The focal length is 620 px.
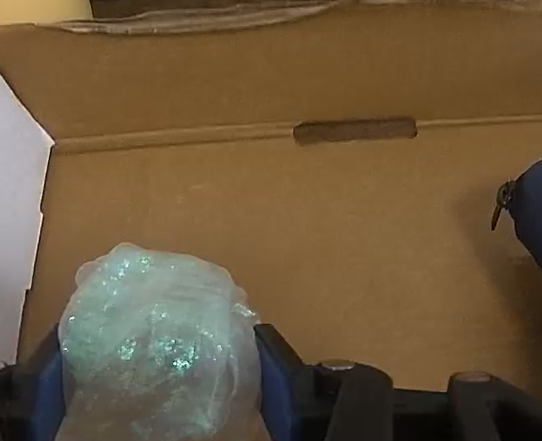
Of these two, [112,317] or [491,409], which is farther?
[112,317]

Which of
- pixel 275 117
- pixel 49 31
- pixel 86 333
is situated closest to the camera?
pixel 86 333

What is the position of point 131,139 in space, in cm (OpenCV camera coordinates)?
(-6.3, -3.7, 27.1)

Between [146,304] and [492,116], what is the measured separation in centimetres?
21.6

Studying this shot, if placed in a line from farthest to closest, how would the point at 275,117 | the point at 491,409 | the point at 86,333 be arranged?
the point at 275,117
the point at 86,333
the point at 491,409

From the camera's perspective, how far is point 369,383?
10.2cm

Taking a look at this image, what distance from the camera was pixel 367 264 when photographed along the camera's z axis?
237 millimetres

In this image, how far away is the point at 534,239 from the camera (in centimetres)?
20.1

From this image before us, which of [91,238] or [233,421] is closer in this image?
[233,421]

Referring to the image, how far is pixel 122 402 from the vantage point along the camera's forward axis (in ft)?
0.428

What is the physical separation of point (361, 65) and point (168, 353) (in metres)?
0.168

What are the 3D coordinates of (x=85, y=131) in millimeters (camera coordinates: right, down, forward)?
(-83, -40, 266)

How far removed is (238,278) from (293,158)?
6.6cm

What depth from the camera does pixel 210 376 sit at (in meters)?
0.133

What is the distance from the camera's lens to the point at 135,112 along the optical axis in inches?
10.26

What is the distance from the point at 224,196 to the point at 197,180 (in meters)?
0.015

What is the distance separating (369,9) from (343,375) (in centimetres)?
17.1

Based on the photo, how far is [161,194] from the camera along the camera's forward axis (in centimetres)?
25.7

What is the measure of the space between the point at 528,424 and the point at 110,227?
19.2 cm

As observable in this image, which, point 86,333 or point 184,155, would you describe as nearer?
point 86,333

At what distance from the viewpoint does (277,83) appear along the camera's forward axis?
25.9cm

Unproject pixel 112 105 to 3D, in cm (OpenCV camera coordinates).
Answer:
(-6.8, -5.0, 25.7)

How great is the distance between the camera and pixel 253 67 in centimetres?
25.1
